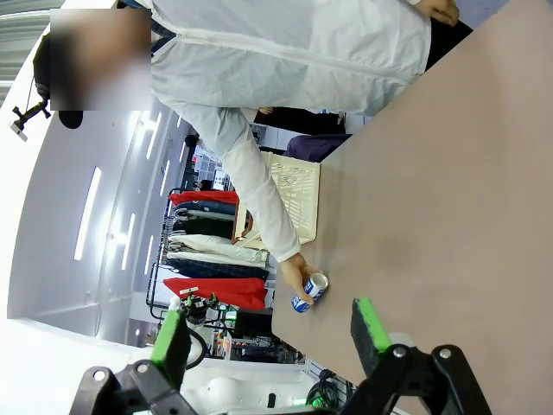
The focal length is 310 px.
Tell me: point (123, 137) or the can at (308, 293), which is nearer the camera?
The can at (308, 293).
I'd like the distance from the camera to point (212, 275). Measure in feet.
7.5 ft.
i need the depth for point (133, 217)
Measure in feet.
17.0 ft.
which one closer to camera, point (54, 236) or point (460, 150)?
Point (460, 150).
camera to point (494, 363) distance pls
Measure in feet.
0.9 ft.
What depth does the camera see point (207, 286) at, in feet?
7.2 ft.
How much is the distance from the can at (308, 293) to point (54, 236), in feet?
9.3 ft.
